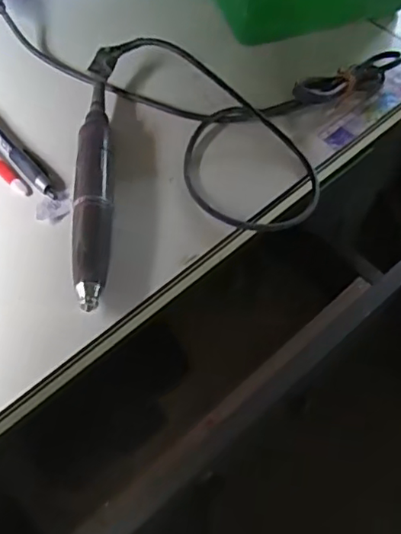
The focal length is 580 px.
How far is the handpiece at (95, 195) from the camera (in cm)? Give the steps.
Edge pixels: (100, 48), (88, 311)
Physical size: about 18.7 cm
Apparent size = sqrt((100 - 88)^2 + (311 - 48)^2) = 263 px
Depth = focal length * physical size / apparent size = 580 * 18.7 / 263 = 41.2 cm
